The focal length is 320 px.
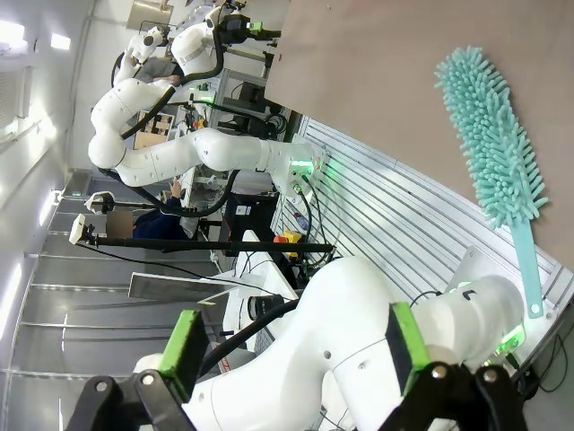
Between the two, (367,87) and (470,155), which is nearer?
(470,155)

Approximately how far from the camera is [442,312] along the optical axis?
382 millimetres

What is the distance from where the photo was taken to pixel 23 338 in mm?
2727

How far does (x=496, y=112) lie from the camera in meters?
0.377

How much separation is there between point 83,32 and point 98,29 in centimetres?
34.4

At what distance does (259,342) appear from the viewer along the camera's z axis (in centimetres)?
115.2

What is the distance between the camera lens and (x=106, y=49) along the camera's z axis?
16.926ft

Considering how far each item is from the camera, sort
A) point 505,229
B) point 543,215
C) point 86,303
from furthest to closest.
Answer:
point 86,303
point 505,229
point 543,215

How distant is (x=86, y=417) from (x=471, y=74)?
554 millimetres

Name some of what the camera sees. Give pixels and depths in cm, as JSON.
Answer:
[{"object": "duster", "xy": [493, 144], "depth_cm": 38.5}]

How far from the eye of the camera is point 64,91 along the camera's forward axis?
4.390 meters

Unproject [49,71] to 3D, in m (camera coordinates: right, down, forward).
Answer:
(-3.331, -2.117, 3.346)

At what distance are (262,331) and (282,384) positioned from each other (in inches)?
33.22

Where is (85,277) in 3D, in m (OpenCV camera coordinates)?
(-2.754, 0.749, 3.825)

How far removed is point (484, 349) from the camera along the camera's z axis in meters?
0.405

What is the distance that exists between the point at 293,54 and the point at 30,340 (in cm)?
400.2

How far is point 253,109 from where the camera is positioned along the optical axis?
2.587m

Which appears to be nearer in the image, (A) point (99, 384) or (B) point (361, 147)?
(A) point (99, 384)
